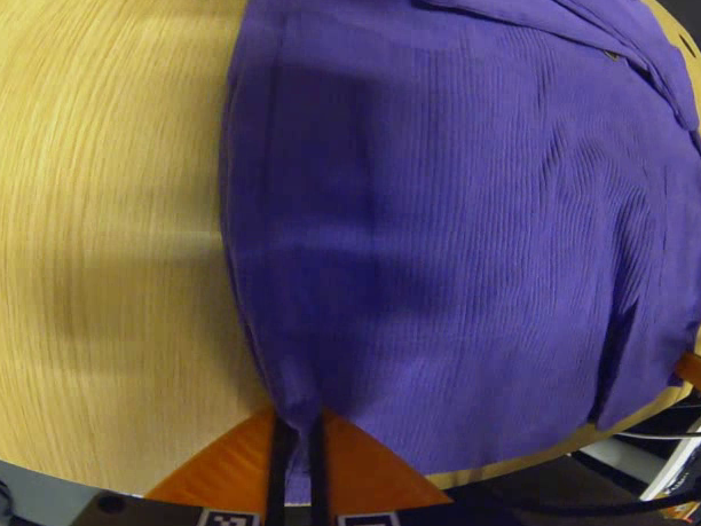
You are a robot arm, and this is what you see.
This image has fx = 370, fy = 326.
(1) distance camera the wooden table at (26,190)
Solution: 4.0 inches
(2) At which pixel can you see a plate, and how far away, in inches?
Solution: not in the image
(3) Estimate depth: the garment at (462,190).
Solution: 5.3 inches
